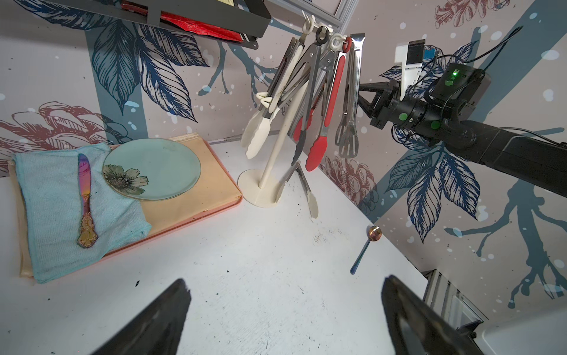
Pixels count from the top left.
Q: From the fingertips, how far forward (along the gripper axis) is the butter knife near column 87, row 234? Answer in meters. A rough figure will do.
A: 0.20 meters
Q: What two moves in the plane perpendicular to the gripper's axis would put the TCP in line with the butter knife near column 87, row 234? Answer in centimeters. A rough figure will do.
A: left 34 centimeters / down 16 centimeters
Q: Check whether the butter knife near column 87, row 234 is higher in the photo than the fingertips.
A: yes
